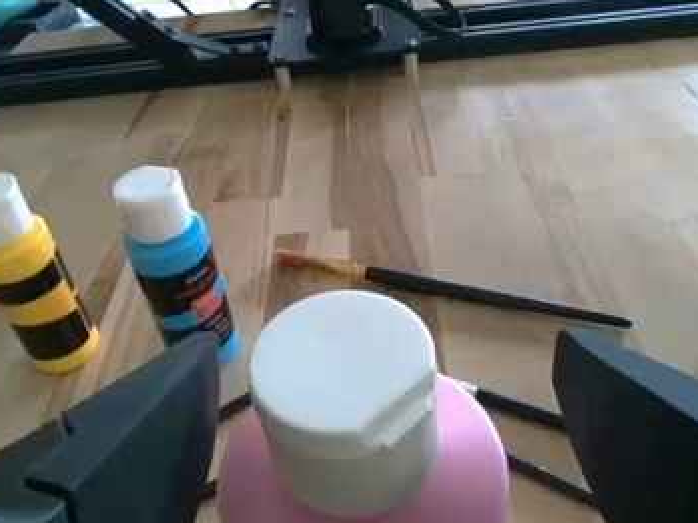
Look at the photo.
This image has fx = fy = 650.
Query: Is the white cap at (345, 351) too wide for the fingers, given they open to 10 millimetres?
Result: yes
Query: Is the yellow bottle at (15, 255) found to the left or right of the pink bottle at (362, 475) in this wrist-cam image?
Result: left
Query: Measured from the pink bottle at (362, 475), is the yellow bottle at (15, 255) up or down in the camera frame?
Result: up
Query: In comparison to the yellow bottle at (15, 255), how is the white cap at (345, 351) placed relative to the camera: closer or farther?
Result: closer
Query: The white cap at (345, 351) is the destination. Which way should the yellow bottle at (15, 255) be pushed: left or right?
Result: right
